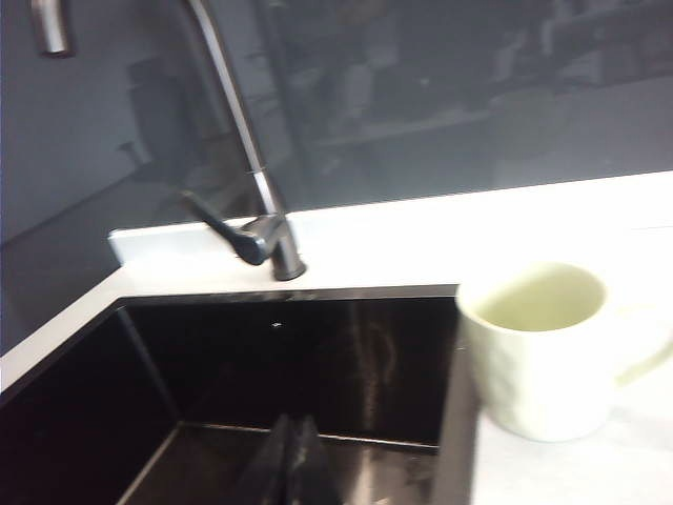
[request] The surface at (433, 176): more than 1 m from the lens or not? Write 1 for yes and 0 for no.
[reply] 0
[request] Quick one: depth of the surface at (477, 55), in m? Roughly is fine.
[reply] Depth: 0.51 m.
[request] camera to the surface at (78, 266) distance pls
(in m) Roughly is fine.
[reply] I'd estimate 0.83 m.
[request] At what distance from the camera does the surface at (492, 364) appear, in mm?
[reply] 295 mm from the camera.
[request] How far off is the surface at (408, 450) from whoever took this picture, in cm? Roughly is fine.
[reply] Its depth is about 56 cm.
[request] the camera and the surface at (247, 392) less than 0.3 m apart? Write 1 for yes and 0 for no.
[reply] 0
